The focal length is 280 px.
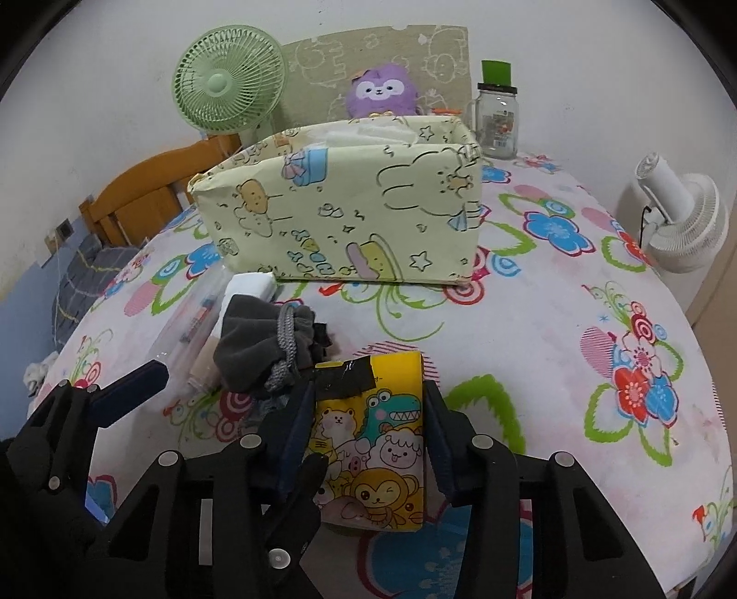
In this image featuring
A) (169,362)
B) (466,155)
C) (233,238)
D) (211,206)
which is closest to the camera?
(466,155)

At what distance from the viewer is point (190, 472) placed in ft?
0.202

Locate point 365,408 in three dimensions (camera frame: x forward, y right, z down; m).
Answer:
(0.110, 0.000, 0.037)

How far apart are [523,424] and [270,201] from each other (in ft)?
0.625

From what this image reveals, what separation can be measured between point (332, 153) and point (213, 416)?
16.5 centimetres

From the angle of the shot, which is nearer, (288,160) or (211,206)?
(288,160)

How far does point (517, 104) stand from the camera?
1.098 feet

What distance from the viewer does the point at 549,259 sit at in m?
0.202

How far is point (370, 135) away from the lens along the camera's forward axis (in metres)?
0.142

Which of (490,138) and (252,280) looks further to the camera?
(490,138)

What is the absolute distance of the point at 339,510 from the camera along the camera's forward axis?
9.6 cm

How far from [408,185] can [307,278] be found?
0.106 meters

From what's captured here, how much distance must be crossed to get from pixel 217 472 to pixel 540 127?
2.420 feet

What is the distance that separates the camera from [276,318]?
0.473ft

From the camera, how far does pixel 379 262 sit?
0.599ft

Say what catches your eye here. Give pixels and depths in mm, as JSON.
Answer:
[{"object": "floral cloth", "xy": [553, 323], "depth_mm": 157}, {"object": "fabric bin", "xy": [341, 203], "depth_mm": 156}, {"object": "yellow cartoon-print pack", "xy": [376, 443], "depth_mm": 103}]

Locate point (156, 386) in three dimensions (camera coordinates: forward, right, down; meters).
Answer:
(0.124, -0.118, 0.040)

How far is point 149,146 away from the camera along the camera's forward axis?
22.25 inches
